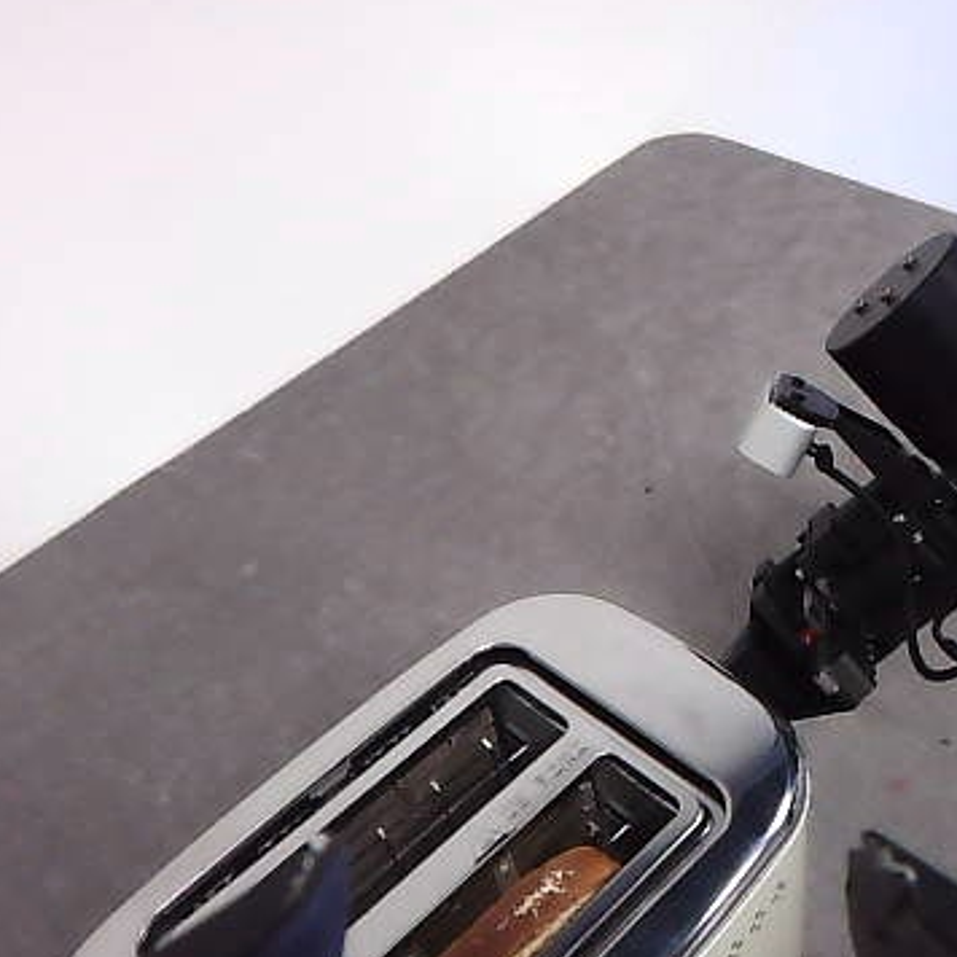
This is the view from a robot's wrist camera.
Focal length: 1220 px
> Are the fingers to the right of the bread?
yes
> In the camera image, is the bread up or down from the toaster?
down
> Is the toaster placed to the right of the hand?
no
